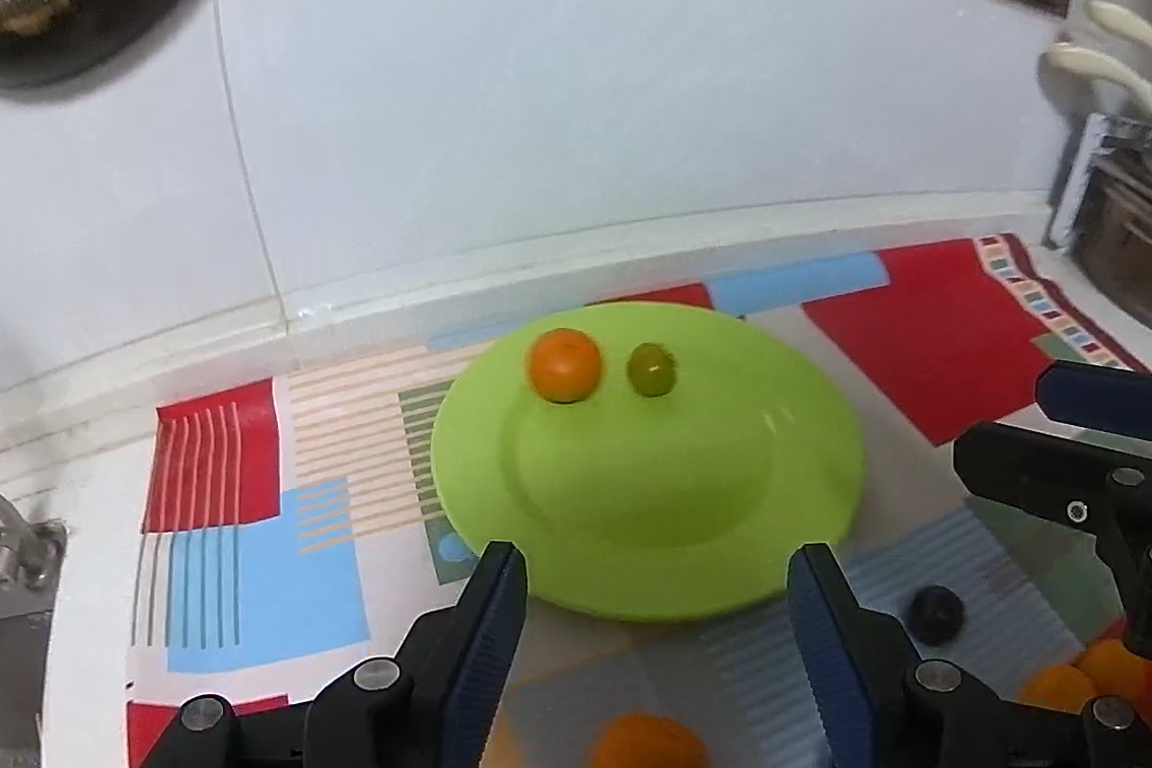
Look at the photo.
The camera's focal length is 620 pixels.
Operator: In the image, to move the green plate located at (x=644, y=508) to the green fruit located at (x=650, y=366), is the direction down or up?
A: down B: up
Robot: B
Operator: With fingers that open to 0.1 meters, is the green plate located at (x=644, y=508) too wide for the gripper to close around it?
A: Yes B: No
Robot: A
